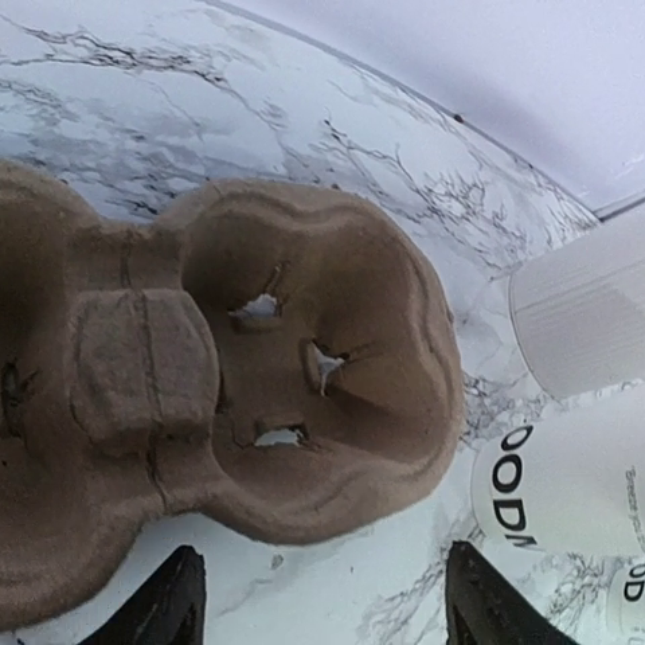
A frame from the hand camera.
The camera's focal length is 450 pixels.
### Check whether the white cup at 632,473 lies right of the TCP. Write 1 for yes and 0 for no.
1

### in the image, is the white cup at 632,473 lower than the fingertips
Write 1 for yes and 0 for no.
0.

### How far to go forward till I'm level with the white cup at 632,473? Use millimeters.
41 millimeters or so.

